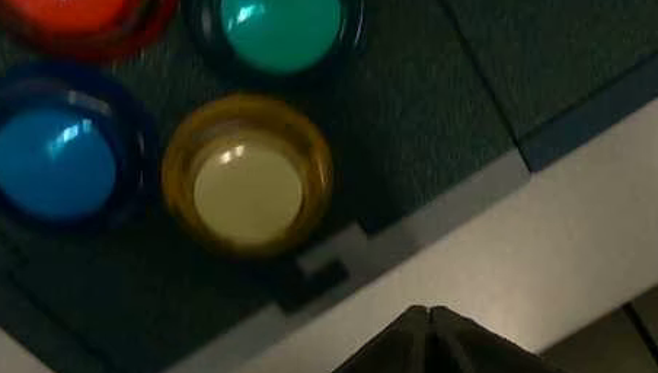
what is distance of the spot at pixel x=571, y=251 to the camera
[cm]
About 25.1 cm.
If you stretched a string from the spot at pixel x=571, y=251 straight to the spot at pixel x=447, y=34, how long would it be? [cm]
About 16.1 cm.
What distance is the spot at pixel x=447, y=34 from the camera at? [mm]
About 122 mm.
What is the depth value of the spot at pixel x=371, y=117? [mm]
About 127 mm.
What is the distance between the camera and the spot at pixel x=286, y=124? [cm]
About 12.2 cm.
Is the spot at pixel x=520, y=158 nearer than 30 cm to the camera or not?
Yes.
